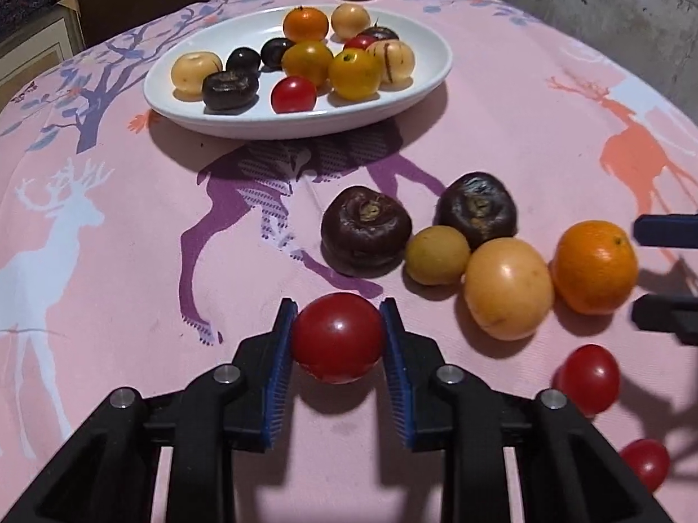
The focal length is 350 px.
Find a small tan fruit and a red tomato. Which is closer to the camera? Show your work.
Small tan fruit: pixel (436, 255), depth ≈ 14.2 cm
Red tomato: pixel (338, 338), depth ≈ 10.0 cm
Depths: 10.0 < 14.2
Closer: red tomato
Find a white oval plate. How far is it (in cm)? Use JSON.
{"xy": [415, 28], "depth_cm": 29.3}
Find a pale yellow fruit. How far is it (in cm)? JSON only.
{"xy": [508, 288], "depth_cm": 11.9}
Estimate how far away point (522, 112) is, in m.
0.246
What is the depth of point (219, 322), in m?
0.147
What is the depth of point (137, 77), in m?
0.318
